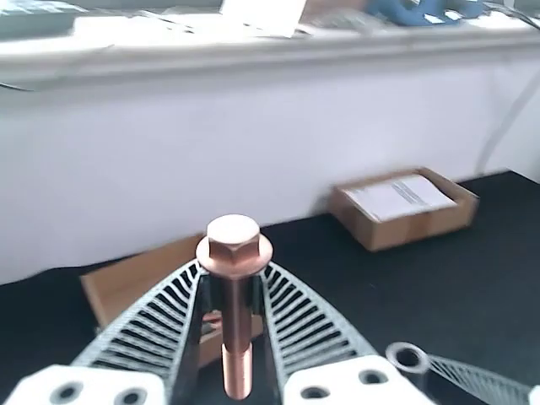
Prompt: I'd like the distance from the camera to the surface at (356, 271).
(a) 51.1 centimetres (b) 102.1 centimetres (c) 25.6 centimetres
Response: a

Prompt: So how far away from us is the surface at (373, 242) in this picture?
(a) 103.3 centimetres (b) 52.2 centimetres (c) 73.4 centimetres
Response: b

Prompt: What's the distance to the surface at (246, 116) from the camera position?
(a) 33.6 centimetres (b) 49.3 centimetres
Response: b

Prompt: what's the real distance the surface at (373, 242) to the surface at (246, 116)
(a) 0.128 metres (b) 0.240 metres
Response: b

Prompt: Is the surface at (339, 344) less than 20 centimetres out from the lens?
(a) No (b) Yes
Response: b

